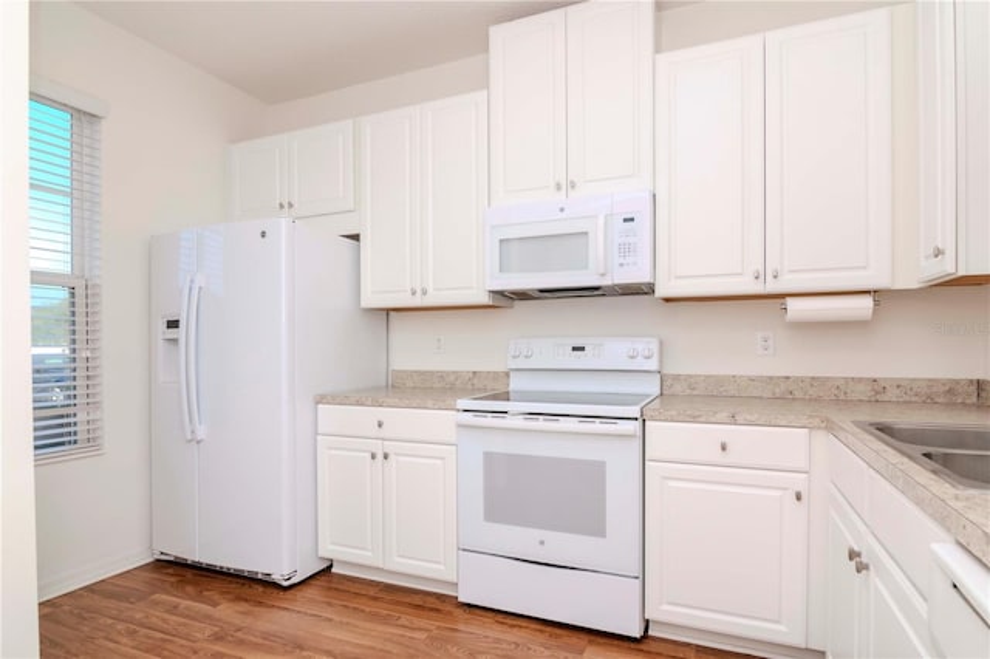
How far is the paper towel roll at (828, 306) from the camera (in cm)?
208.0
